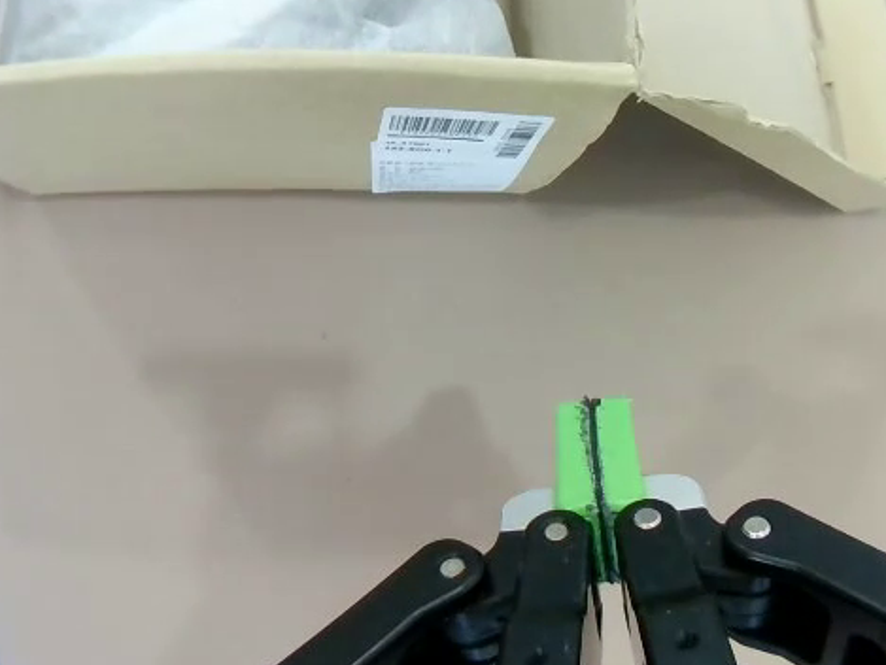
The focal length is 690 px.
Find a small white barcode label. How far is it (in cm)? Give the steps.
Position in the image: (461, 150)
Opposite edges: (371, 151), (533, 151)
Size in pixels = 533 - 371 = 162 px
True size ≈ 5.2 cm
Distance from the camera = focal length · true size / size in pixels = 690 · 5.2 / 162 = 22.1 cm
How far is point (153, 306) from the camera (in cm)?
25.0
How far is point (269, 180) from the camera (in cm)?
24.5
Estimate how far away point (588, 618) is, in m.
0.089
